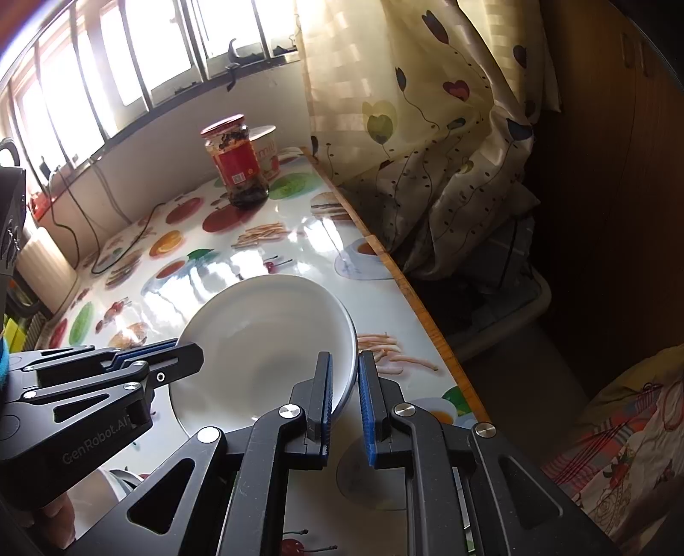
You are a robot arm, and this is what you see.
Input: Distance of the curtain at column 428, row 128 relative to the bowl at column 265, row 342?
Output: 40.3 centimetres
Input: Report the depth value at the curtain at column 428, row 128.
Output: 35.5 centimetres
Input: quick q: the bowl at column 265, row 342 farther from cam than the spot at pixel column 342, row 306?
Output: yes
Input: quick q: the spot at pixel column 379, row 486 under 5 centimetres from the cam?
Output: no
